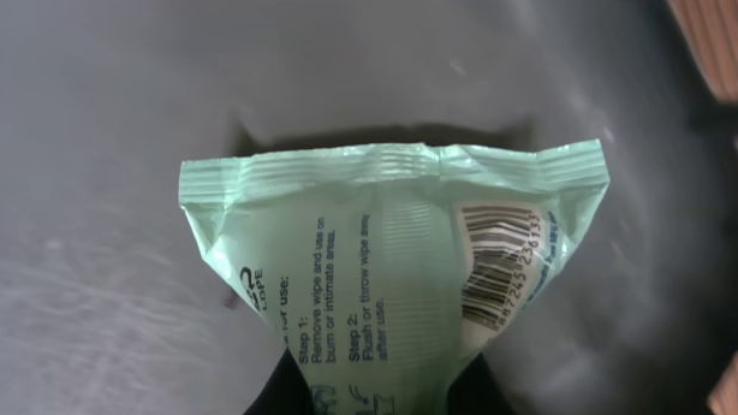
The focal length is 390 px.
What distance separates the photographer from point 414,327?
0.075m

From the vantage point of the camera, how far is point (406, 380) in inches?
2.63

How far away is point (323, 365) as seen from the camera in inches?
2.76

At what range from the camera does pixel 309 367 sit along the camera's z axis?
6.9 centimetres

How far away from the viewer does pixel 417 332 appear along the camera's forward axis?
0.074 meters

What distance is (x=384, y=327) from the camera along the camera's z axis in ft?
0.241
